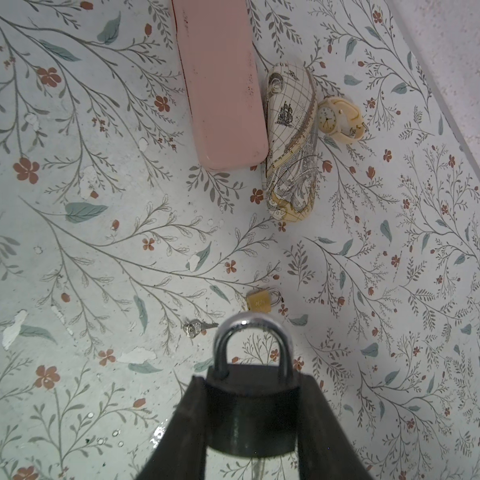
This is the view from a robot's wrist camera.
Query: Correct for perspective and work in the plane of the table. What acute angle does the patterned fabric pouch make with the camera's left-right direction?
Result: ~90°
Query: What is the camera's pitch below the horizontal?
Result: ~70°
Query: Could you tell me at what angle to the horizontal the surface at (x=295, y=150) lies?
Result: ~2°
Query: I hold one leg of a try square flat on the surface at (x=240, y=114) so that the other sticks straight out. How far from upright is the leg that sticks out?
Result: ~3°
